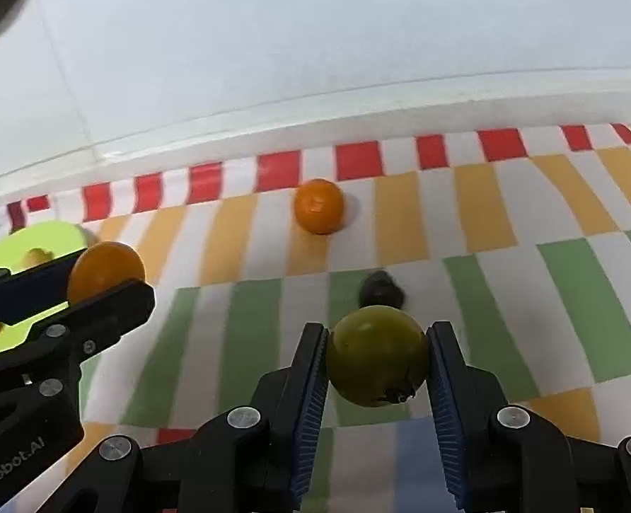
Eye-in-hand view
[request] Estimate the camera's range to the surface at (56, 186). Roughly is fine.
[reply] The depth is 0.44 m.
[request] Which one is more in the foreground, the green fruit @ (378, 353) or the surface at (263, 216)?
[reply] Looks like the green fruit @ (378, 353).
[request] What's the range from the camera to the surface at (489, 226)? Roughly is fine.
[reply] 0.30 m from the camera.
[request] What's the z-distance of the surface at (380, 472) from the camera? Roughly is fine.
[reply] I'd say 0.19 m.
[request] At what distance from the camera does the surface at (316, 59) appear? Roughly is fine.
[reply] About 0.36 m from the camera.
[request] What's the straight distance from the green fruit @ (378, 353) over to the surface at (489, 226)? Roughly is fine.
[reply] About 0.23 m.
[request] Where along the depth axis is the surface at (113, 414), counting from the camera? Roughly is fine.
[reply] It's 0.25 m away.
